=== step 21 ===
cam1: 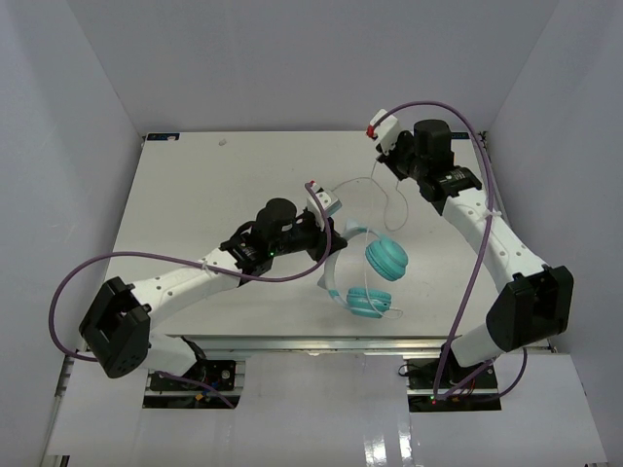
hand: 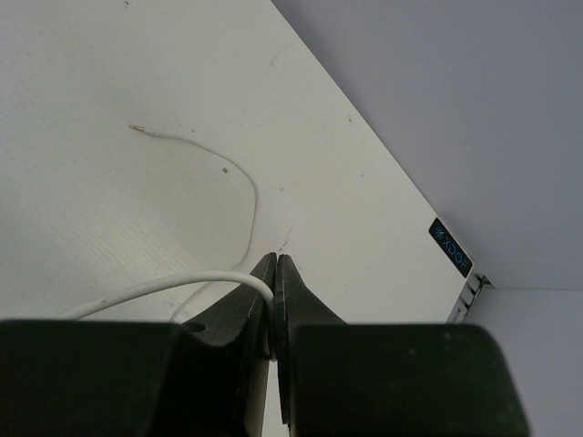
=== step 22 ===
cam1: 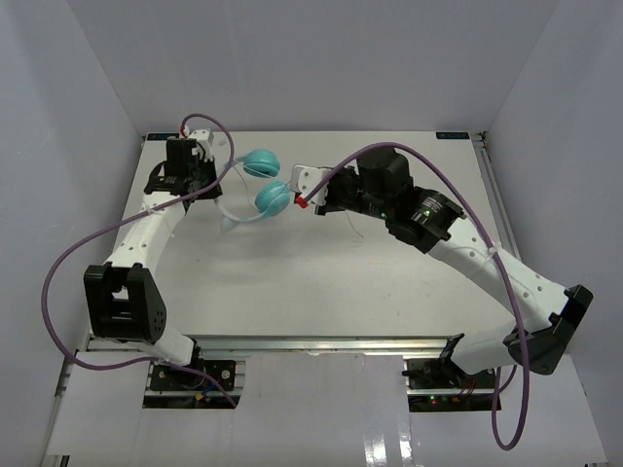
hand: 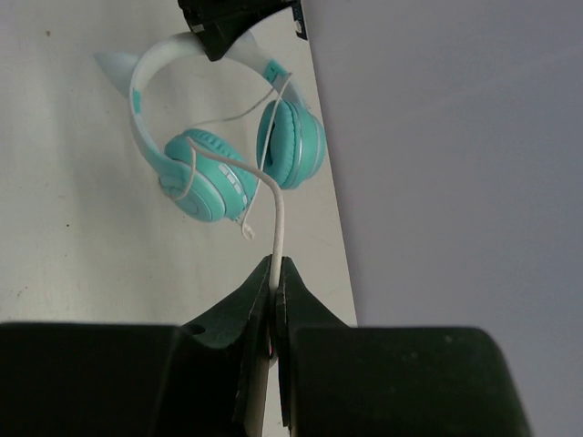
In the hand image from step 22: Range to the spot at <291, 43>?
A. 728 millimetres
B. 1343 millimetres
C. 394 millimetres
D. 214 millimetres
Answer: A
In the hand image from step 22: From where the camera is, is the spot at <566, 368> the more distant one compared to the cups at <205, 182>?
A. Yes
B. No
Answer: A
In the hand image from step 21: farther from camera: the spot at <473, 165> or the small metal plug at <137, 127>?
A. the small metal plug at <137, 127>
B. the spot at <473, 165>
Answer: B
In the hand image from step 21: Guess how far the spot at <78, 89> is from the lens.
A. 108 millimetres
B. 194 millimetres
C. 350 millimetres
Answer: C
